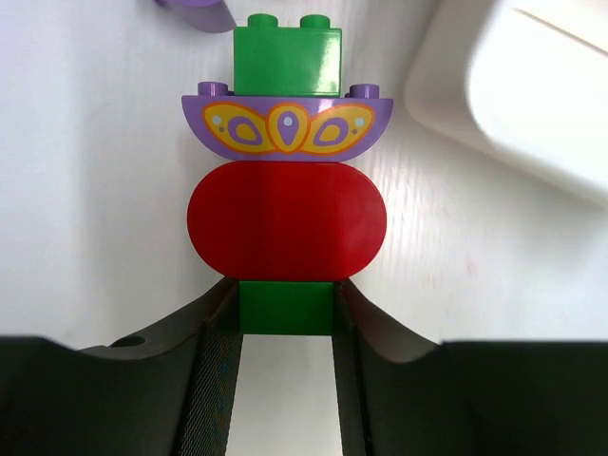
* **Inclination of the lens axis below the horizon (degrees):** 77
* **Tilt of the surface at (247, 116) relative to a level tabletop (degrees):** 7
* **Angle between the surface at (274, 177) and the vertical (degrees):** 88
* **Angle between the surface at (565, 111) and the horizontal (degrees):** 1
